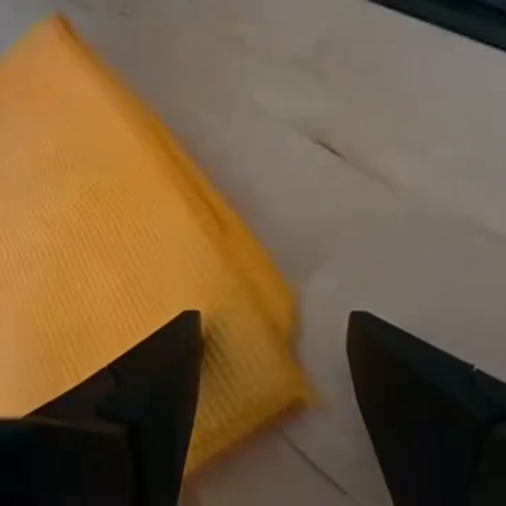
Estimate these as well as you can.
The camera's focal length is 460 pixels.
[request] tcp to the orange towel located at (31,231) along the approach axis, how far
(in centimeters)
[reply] 5.8 cm or so.
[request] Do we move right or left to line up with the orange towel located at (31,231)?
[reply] Pretty sure it's left.
